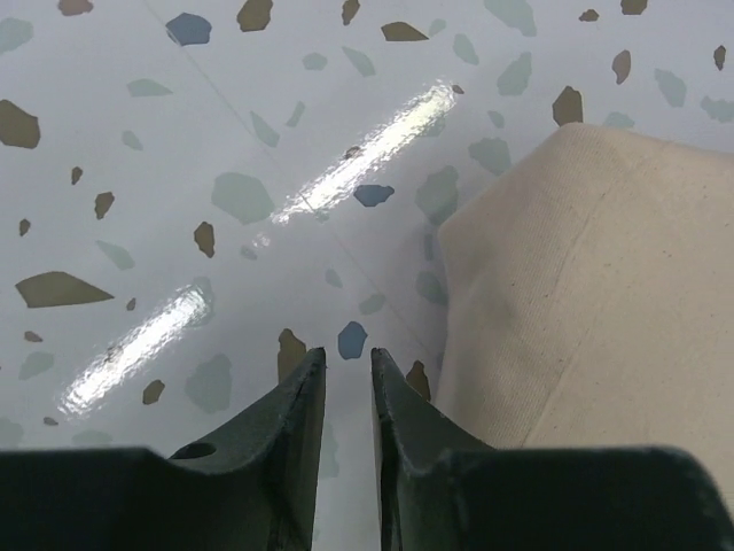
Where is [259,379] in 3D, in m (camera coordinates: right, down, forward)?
(-0.046, 0.040, 0.180)

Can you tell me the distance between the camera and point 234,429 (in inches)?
3.24

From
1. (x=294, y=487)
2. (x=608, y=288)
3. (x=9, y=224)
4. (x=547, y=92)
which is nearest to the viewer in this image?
(x=294, y=487)

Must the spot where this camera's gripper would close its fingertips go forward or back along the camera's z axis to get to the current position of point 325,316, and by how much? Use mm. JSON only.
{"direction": "forward", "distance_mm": 34}

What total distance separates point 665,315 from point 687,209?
0.03 metres

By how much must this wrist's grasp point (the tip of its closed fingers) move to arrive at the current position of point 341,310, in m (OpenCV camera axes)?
(-0.005, -0.012, 0.035)

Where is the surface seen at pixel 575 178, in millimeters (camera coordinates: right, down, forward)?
(55, -28, 122)

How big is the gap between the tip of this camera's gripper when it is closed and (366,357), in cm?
3.9

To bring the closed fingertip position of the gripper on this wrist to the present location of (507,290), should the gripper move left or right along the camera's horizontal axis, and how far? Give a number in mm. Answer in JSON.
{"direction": "right", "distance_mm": 47}

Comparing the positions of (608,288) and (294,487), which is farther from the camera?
(608,288)

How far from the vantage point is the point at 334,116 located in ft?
0.58

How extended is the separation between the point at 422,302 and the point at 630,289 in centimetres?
8.3

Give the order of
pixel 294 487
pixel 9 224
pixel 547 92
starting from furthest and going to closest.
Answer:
pixel 547 92, pixel 9 224, pixel 294 487

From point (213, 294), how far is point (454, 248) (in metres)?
0.10

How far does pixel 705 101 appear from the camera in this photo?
19.9 cm

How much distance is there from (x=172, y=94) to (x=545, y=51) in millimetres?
151

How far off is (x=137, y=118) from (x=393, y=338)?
130 mm

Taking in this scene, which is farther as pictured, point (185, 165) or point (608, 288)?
point (185, 165)

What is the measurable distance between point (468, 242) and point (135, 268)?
0.12 m

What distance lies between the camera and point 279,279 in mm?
178

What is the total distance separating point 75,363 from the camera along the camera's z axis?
169 mm

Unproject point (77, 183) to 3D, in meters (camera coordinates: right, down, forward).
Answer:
(-0.110, -0.036, 0.164)

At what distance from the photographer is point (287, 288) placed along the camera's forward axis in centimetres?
17.9

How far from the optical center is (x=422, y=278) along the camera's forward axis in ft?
0.61

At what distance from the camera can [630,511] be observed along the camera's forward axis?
3.1 centimetres

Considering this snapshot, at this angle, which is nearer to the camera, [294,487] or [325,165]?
[294,487]

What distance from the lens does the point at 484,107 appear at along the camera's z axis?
7.25 inches
